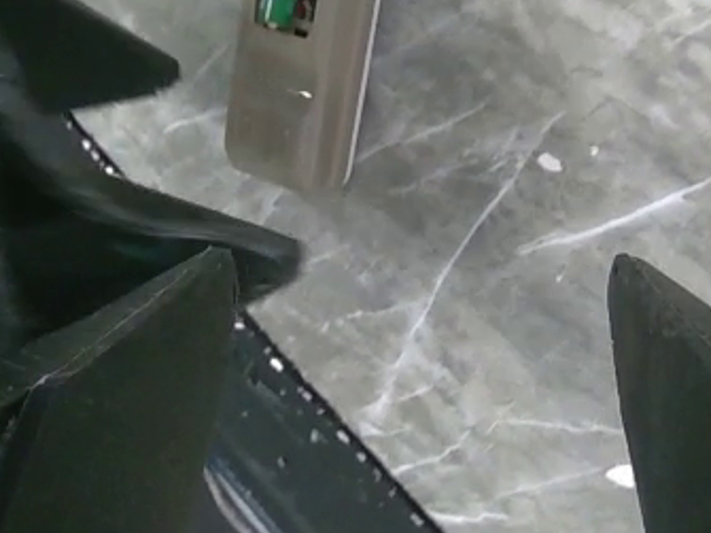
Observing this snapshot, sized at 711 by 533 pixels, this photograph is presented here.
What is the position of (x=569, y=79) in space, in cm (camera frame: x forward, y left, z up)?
(25.0, -6.6, 5.8)

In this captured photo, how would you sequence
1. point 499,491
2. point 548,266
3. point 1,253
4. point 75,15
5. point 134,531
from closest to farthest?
point 134,531, point 1,253, point 75,15, point 548,266, point 499,491

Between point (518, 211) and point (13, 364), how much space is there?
0.641 ft

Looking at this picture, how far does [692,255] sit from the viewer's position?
24.5cm

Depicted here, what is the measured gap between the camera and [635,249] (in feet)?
0.832

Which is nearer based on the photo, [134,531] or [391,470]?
[134,531]

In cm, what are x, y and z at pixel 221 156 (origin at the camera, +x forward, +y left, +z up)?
(33.0, 5.2, 4.3)

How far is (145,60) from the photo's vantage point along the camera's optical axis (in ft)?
0.894

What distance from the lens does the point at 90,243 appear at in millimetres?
175

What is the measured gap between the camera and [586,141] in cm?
25.3

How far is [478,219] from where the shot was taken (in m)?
0.280

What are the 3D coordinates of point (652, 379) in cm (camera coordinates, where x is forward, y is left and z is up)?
(11.3, -4.1, -1.6)

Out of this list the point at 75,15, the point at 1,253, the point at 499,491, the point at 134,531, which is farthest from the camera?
the point at 499,491

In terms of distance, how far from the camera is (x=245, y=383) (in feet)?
1.157

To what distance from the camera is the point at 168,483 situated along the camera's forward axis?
4.90 inches

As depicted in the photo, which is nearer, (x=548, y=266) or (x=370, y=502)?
(x=548, y=266)

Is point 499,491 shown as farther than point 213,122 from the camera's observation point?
No

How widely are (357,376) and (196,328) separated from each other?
0.195 m

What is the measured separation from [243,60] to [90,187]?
0.452 feet

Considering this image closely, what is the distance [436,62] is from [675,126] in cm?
8.1

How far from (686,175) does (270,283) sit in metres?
0.125

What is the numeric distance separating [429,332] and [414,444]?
0.150ft

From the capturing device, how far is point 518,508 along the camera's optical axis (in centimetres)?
30.2
